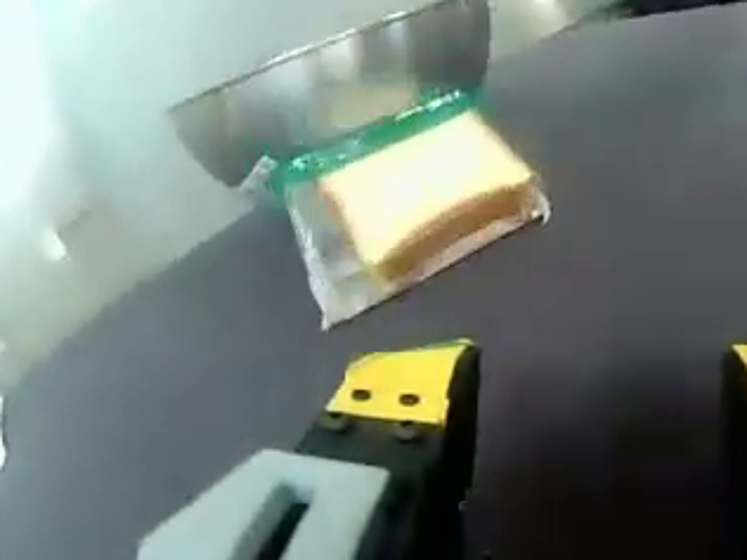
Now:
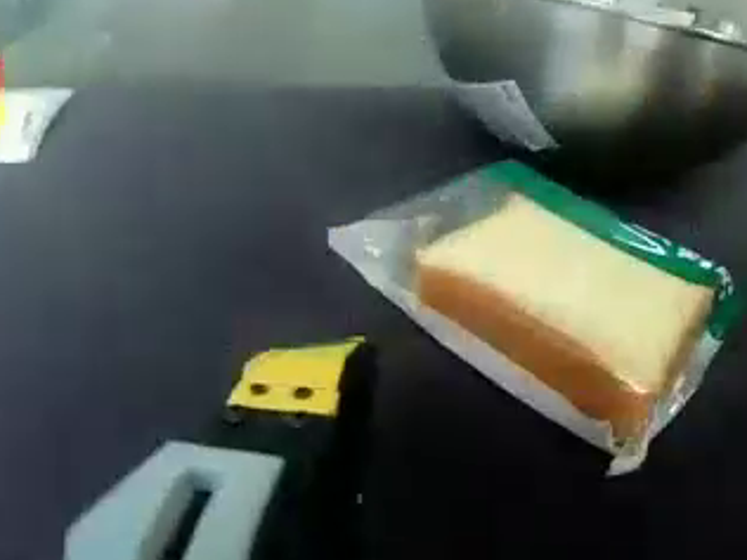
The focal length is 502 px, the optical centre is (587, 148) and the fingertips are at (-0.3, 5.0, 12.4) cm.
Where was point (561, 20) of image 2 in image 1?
[276, 83]
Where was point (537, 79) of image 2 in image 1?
[283, 144]
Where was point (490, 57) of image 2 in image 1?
[246, 149]
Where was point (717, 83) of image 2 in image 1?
[414, 49]
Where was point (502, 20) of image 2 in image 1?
[235, 117]
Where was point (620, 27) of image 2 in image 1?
[319, 57]
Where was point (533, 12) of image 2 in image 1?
[252, 92]
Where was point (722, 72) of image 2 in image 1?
[414, 39]
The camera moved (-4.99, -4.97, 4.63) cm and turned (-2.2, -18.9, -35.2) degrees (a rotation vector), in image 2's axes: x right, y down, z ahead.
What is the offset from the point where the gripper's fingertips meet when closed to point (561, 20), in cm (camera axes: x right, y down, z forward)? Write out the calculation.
Same point in image 1: (276, 83)
Lens distortion: too large to triangulate
Depth by eye ≈ 22.8 cm
Right of the camera ≈ -1.2 cm
Down from the camera ≈ -6.0 cm
Offset = (right, down, depth) - fingertips = (-1.2, -6.0, 22.8) - (-0.3, 5.0, 12.4) = (-0.9, -11.0, 10.4) cm
Is that point where the fingertips would close? no
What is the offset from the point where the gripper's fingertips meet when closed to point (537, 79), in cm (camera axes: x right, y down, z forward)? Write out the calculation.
Same point in image 1: (283, 144)
Lens distortion: too large to triangulate
Depth by eye ≈ 24.9 cm
Right of the camera = (x - centre x) * depth / focal length = (537 - 587) * 24.9 / 502 = -2.5 cm
Down from the camera = (y - centre y) * depth / focal length = (79 - 148) * 24.9 / 502 = -3.4 cm
Offset = (right, down, depth) - fingertips = (-2.5, -3.4, 24.9) - (-0.3, 5.0, 12.4) = (-2.2, -8.4, 12.5) cm
Is that point where the fingertips would close? no
